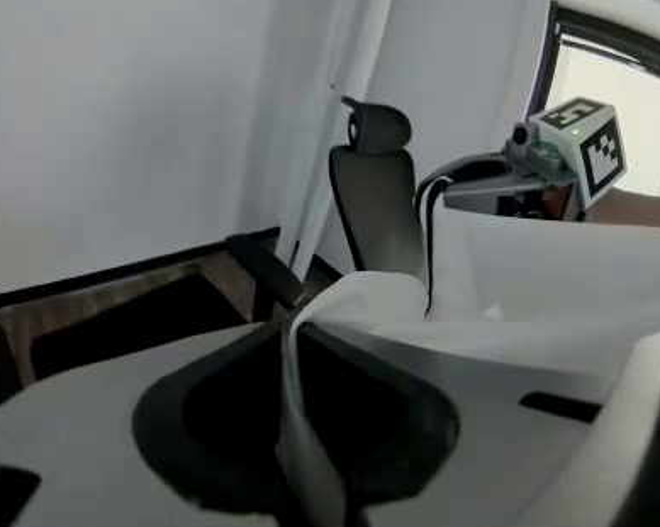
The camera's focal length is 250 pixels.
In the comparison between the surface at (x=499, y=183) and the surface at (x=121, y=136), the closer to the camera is the surface at (x=499, y=183).
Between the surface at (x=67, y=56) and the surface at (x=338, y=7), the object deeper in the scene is the surface at (x=338, y=7).
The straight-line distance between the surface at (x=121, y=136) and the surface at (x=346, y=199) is 935 millimeters.
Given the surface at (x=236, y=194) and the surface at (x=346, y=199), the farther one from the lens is the surface at (x=236, y=194).
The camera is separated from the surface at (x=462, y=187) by 199 millimeters.
